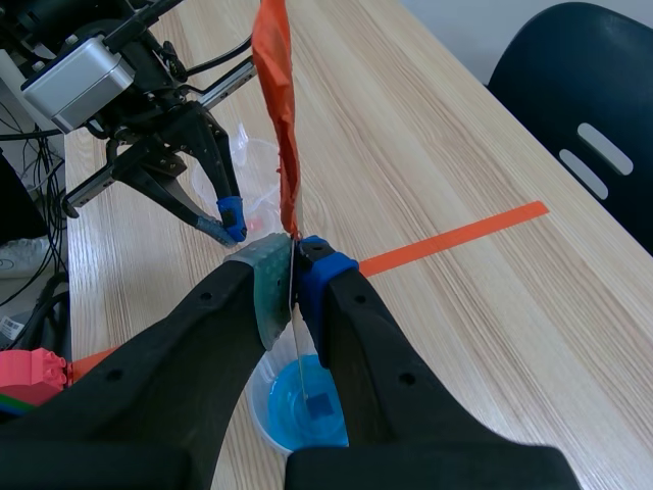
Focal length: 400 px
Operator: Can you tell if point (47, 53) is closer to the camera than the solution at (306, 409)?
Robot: Yep.
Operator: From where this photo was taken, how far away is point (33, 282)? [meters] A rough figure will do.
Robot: 1.16 meters.
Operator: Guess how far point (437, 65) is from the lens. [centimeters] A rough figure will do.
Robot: 63 centimeters.
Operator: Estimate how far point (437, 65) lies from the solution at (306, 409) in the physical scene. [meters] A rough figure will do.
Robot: 0.55 meters.
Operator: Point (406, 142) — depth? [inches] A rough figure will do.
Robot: 21 inches.
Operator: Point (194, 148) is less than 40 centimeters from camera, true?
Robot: Yep.
